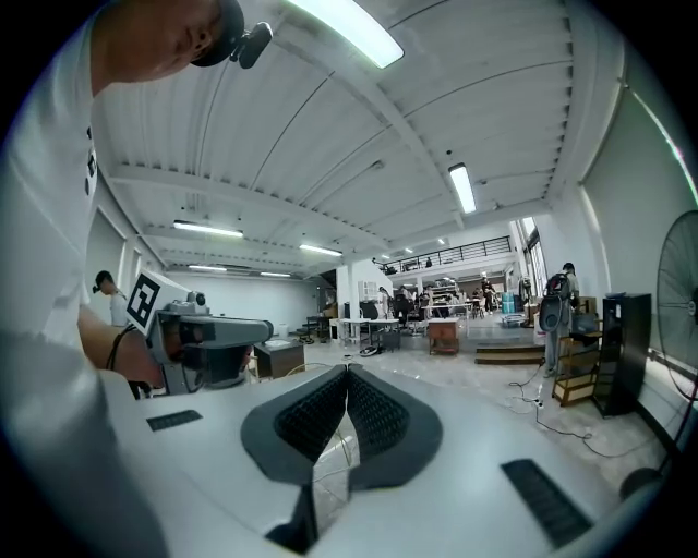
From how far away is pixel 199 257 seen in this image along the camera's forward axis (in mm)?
3852

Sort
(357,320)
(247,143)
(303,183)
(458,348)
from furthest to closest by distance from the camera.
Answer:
1. (357,320)
2. (458,348)
3. (303,183)
4. (247,143)

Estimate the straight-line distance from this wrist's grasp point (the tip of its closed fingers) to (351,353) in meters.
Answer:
4.209

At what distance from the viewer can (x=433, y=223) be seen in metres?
3.365

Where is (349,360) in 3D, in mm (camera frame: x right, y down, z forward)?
(-19, 1743, 3450)

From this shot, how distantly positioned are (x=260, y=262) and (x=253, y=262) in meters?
0.219

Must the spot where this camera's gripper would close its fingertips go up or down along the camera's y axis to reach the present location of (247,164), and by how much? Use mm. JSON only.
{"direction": "up", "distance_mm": 1435}

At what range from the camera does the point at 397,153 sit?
5.115 feet

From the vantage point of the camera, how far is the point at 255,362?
169.0cm

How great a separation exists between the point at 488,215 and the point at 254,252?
5870 millimetres

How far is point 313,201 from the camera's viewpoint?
2432 mm

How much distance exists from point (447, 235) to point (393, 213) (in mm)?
1512

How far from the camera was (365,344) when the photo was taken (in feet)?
14.844

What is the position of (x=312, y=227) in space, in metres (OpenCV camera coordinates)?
(-0.796, -1.150, 3.301)

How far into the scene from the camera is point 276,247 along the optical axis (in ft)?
13.243

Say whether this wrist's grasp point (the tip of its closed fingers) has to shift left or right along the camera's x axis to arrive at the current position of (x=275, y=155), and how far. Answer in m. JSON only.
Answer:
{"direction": "left", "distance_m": 0.826}

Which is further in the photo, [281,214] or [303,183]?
[281,214]

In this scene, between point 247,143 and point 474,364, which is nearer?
point 247,143

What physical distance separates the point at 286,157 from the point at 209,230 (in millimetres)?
1738

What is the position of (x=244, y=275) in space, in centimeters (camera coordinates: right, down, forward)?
(-356.7, -23.0, 499.5)

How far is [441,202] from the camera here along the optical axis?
2519 millimetres

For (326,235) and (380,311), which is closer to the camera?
(326,235)

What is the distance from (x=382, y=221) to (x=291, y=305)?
4.341 metres

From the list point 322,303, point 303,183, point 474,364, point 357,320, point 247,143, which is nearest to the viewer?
point 247,143

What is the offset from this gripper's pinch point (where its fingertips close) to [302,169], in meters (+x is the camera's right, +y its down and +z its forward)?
(-0.579, -1.437, 1.638)

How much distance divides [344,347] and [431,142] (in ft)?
15.665

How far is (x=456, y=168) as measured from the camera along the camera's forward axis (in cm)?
134.2
